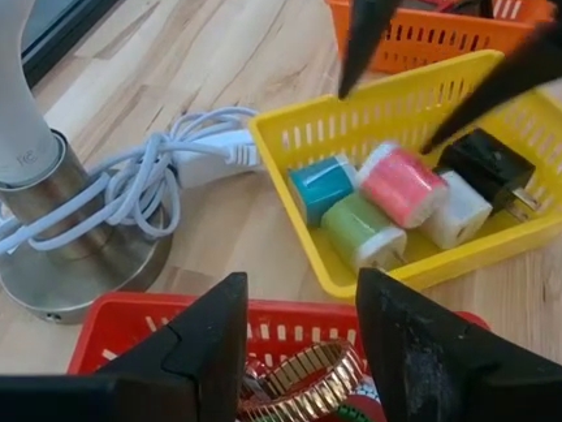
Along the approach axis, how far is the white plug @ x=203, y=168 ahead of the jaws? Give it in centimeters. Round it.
15 centimeters
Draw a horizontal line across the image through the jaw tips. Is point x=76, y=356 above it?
no
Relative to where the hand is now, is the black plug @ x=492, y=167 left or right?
right
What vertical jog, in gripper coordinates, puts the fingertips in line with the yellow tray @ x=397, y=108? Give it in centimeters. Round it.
up: 3 centimeters
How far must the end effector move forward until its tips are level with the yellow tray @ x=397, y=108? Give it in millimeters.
154 millimeters
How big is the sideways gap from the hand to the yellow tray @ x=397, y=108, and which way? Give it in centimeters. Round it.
right: 6 centimeters
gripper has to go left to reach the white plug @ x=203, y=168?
yes
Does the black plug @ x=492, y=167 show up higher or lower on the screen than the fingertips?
higher
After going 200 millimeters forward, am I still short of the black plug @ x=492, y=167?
no
